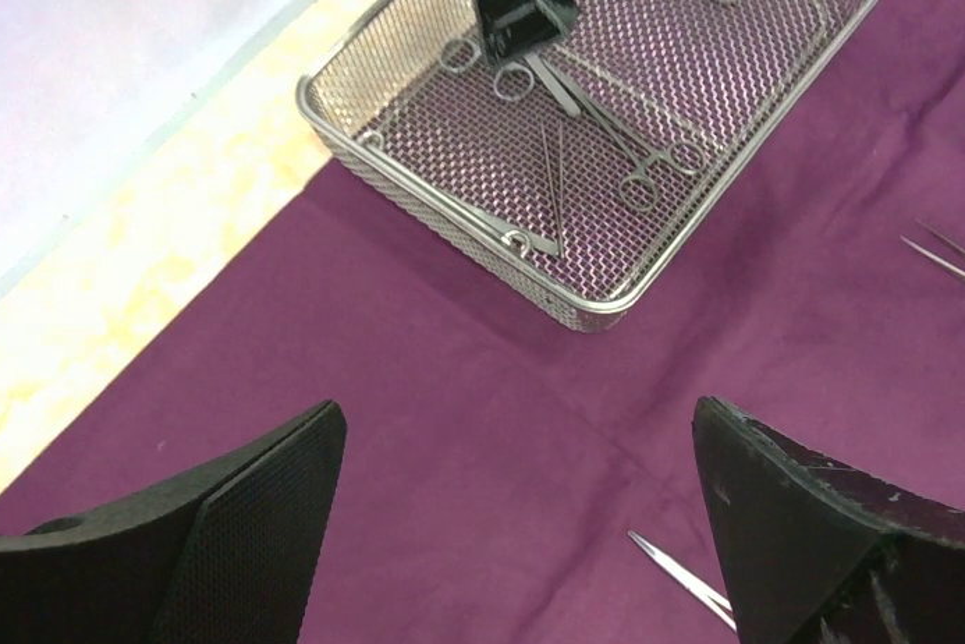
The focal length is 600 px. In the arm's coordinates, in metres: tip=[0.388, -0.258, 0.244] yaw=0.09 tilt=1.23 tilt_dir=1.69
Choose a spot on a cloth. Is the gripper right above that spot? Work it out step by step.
Cloth: pixel (518, 456)
Spot straight below the gripper: (547, 497)
Offset right in the picture ≈ -0.017 m
Offset up in the picture ≈ 0.024 m
Picture right, in the arm's axes = (cos(yaw), sin(yaw)) = (cos(0.09), sin(0.09)) = (0.996, 0.090)
Picture up, in the arm's axes = (-sin(yaw), cos(yaw)) = (-0.090, 0.996)
Move = offset right * picture right + offset up * picture up = -0.017 * (0.996, 0.090) + 0.024 * (-0.090, 0.996) = (-0.019, 0.022) m
Goal = tip + move = (0.388, -0.258) + (-0.019, 0.022) = (0.369, -0.236) m
Length of the move = sqrt((-0.019)^2 + 0.022^2) = 0.029 m
Lined up (within 0.02 m)? 0.029 >= 0.02, so no
